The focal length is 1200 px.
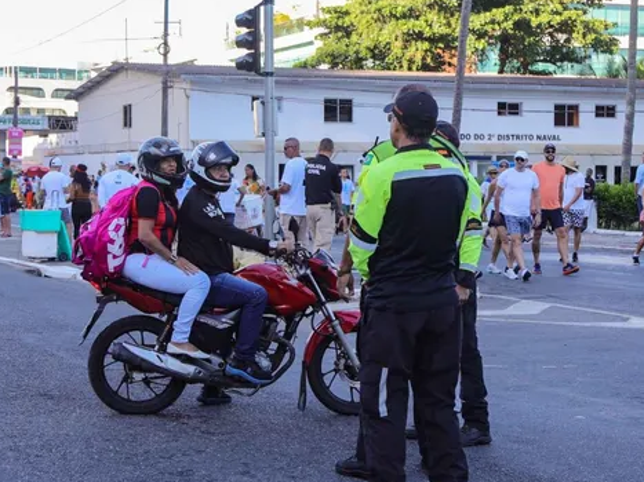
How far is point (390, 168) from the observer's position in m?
4.89

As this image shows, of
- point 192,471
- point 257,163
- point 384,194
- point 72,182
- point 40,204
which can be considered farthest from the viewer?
point 257,163

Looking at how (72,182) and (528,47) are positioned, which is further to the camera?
(528,47)

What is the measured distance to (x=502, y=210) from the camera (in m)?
15.8

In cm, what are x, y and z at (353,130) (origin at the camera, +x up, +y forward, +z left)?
(475, 5166, -133)

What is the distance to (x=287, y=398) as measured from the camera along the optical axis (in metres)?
7.87

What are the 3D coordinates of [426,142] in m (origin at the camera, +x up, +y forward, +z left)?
(0.41, 5.02, -0.43)

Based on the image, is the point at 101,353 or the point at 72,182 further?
the point at 72,182

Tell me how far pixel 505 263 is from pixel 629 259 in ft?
12.4

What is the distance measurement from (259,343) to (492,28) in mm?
51078

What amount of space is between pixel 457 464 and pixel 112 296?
290cm

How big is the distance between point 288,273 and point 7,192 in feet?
72.9

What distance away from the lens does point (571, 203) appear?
17.2 meters

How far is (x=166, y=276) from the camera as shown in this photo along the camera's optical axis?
6.94 meters

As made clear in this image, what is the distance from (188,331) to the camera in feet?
22.6

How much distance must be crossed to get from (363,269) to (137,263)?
90.6 inches

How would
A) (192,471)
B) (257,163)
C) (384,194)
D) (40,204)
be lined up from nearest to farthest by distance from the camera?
(384,194)
(192,471)
(40,204)
(257,163)

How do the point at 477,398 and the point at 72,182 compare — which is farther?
the point at 72,182

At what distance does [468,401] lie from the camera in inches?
260

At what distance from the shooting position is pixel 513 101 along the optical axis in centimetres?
5432

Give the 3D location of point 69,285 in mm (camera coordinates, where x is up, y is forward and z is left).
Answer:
(-592, 15651, 3326)

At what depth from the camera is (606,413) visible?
24.5ft

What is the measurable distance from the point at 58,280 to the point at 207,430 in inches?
398
